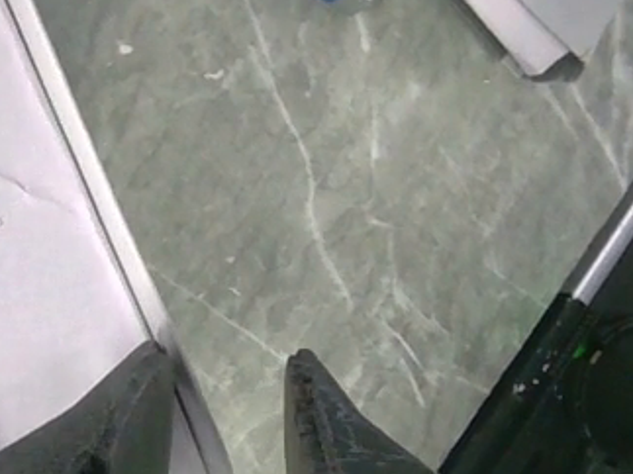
measured depth of the spot at <610, 126> (cm): 40
dist the spot at <555, 318> to the spot at <575, 151> (cm): 8
depth at the spot at <183, 292> (cm): 32
deeper object, the spot at <383, 73> vs the spot at <83, 91>: spot at <383, 73>
